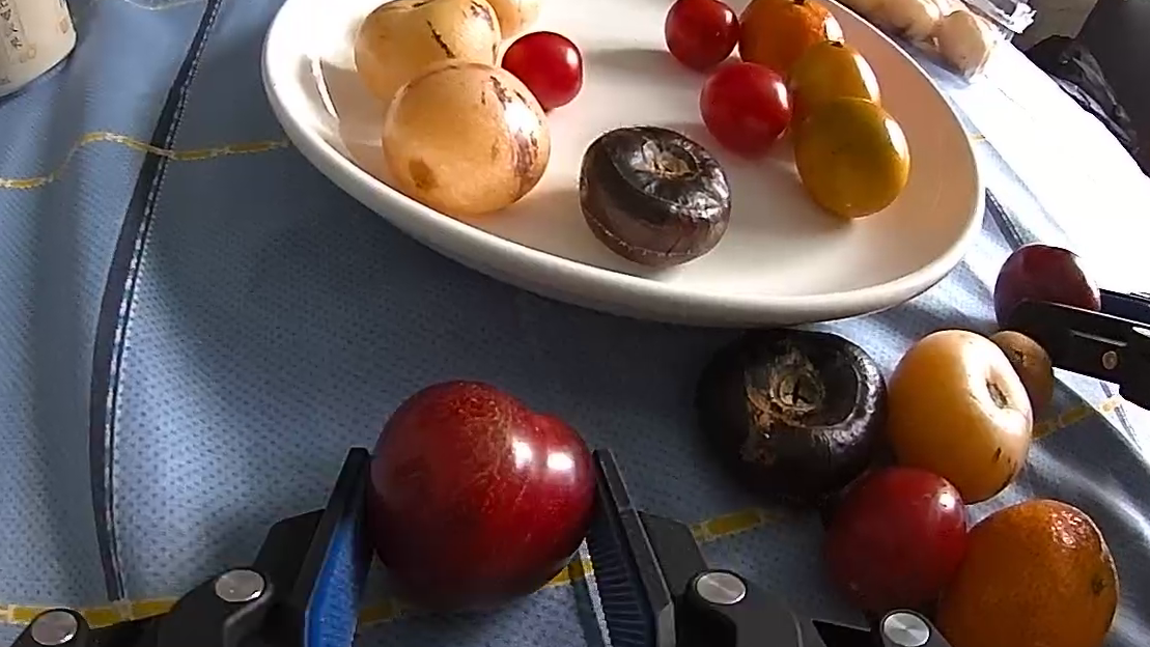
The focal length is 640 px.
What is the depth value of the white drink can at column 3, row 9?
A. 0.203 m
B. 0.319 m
A. 0.203 m
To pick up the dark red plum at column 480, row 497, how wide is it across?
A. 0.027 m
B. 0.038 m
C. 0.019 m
B. 0.038 m
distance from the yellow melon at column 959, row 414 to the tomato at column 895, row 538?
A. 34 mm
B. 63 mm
A. 34 mm
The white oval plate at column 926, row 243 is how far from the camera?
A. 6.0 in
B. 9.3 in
A. 6.0 in
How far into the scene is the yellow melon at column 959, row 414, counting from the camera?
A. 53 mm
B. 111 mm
B. 111 mm
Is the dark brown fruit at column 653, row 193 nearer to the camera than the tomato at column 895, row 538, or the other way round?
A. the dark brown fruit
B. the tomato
B. the tomato
